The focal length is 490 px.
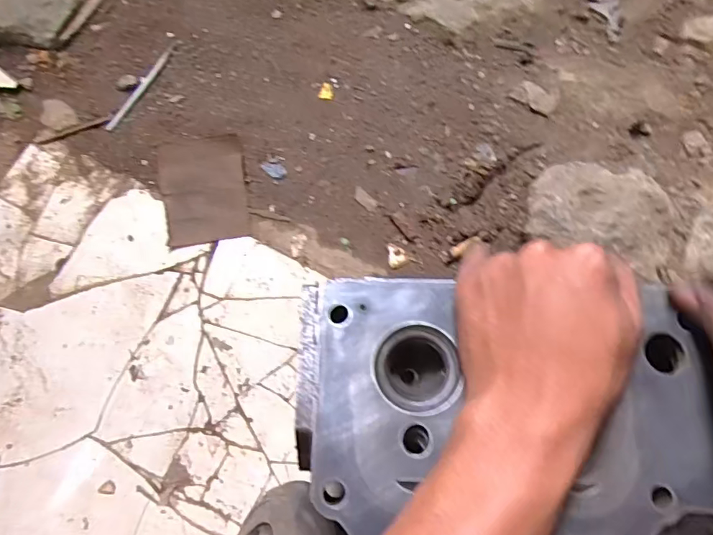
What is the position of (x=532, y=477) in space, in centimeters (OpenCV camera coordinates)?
(7.7, 9.1, 21.4)

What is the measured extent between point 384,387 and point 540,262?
4.32 inches

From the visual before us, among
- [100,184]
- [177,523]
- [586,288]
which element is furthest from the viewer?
[100,184]

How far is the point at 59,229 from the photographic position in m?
0.435

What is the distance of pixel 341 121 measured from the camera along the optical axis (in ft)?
1.519

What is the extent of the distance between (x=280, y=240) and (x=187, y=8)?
10.01 inches

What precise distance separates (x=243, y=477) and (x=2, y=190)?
328 mm

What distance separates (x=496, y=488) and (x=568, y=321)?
0.085m

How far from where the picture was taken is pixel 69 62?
46.2 cm

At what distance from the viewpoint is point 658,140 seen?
18.07 inches

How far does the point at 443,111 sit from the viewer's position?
1.532 ft

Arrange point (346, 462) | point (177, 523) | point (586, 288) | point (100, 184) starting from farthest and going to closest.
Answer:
point (100, 184), point (177, 523), point (346, 462), point (586, 288)

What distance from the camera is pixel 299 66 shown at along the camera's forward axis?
1.559ft

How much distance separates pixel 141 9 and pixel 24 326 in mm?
317

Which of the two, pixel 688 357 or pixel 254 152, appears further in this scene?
pixel 254 152

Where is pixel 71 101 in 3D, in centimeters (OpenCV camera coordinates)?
(-26.4, -15.4, 45.7)

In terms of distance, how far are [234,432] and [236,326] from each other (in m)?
0.087

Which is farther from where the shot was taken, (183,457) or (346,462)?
(183,457)

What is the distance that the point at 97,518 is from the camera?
386 millimetres

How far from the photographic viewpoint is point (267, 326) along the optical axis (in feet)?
1.396

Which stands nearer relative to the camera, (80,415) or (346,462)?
(346,462)

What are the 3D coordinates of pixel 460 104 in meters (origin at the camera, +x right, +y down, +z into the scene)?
(0.099, -0.154, 0.467)

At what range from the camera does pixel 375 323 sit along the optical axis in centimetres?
29.3
